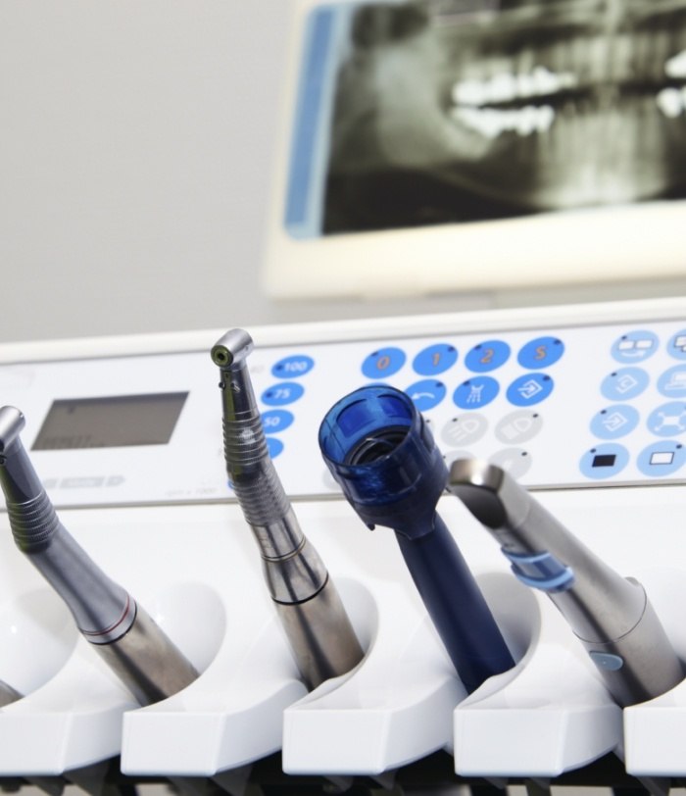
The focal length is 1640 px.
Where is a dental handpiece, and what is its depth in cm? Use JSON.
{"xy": [279, 529], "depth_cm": 52.5}
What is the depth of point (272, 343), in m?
0.715
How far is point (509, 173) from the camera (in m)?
0.887
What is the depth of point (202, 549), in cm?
62.9
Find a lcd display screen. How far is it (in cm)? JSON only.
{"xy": [111, 422], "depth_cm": 70.3}
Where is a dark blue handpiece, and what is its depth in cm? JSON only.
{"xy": [408, 507], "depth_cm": 48.7}
